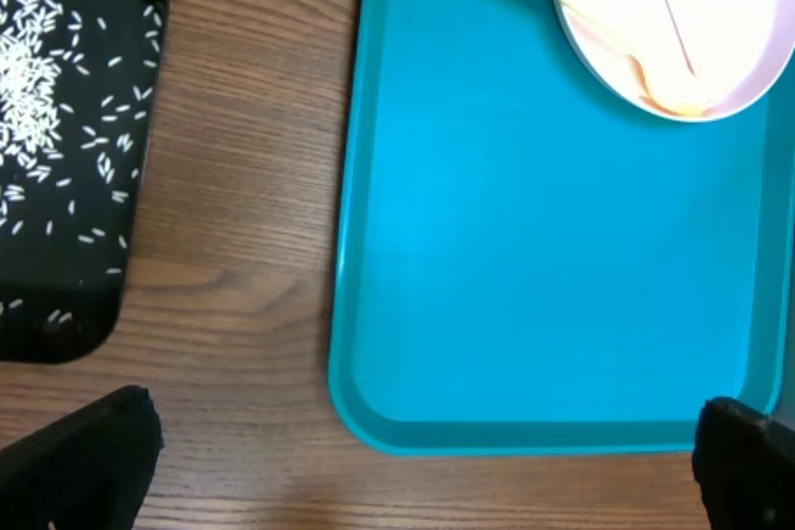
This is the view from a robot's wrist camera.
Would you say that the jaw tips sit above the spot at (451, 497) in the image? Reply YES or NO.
YES
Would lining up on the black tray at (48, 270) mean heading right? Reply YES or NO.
NO
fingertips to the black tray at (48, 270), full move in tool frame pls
0.184 m to the left / 0.071 m down / 0.162 m forward
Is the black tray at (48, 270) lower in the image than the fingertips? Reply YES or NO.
NO
